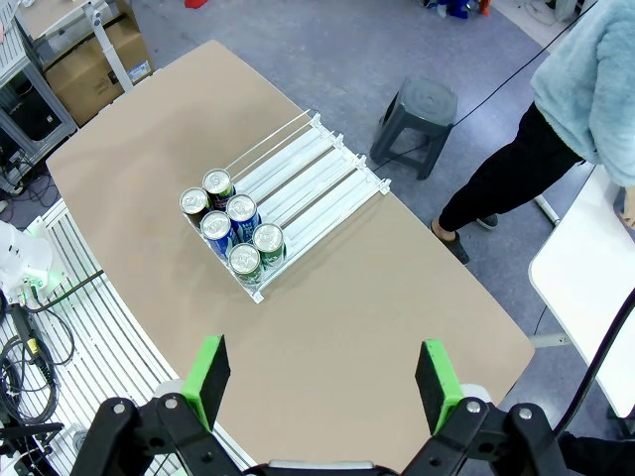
How much farther away does pixel [444, 56] sit than the dispenser at [307, 173]?

~1.30 m

Depth to pixel [103, 307], please.

~0.79 m

Is pixel [269, 98] nearer to the point the photo was taken from than the grey stool at [427, 104]? Yes or no?

Yes

Give me the depth of pixel [527, 304].

~1.67 m

how far is it the grey stool at [427, 104] to the dispenser at [307, 173]

~0.96 m

Is pixel [41, 187] or is pixel [490, 47] the farther one from the camera?

Pixel [490, 47]

